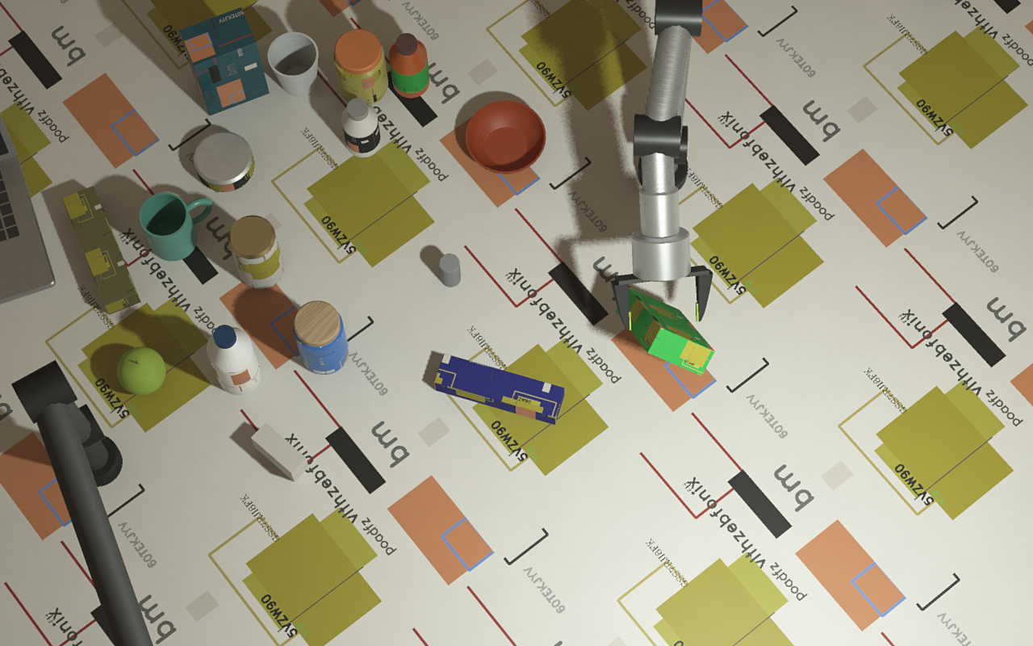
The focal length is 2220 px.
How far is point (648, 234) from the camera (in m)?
2.90
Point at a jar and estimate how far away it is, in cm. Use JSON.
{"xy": [361, 66], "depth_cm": 317.0}
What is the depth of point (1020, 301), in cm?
315.8
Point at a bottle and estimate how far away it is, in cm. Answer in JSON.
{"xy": [409, 66], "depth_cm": 319.6}
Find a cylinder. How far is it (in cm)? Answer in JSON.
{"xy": [449, 270], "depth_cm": 312.2}
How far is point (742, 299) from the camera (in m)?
3.16
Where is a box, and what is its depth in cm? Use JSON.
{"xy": [667, 333], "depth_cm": 286.8}
